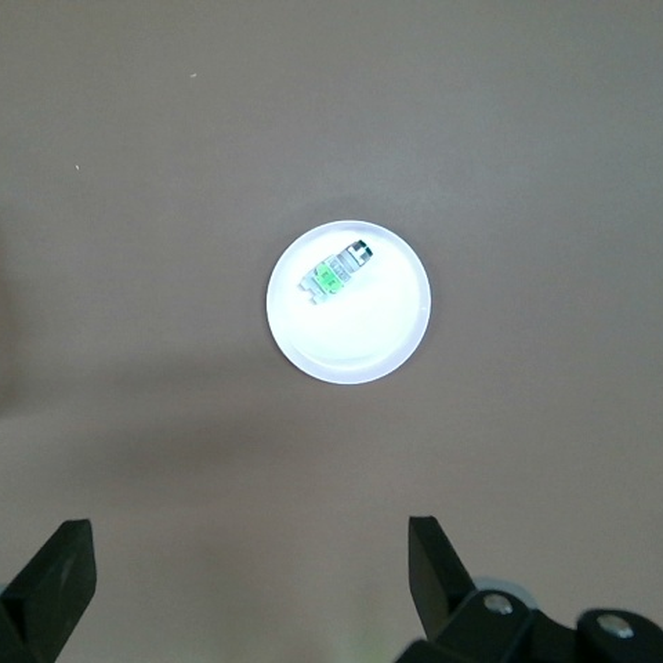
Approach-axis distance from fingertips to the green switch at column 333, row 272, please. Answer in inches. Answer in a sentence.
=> Moving straight along its axis, the tool tip reaches the level of the green switch at column 333, row 272 after 17.1 inches.
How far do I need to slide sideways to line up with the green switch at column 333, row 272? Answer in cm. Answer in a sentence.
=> In the left-right direction, the green switch at column 333, row 272 is displaced from the claw by 6.7 centimetres right.
